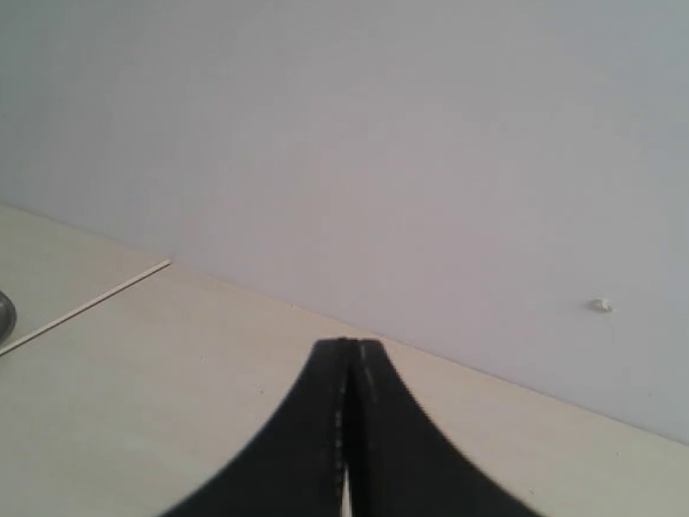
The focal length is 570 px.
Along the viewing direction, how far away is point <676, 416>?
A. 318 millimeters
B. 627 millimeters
B.
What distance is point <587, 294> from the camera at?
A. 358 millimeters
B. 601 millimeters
B.
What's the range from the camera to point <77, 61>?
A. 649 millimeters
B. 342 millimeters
A.
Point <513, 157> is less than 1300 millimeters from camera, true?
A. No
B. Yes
B.
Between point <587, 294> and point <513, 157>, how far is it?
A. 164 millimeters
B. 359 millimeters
A.
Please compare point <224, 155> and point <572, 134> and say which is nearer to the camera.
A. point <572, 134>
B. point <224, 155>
A.
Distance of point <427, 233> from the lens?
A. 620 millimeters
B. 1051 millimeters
A.
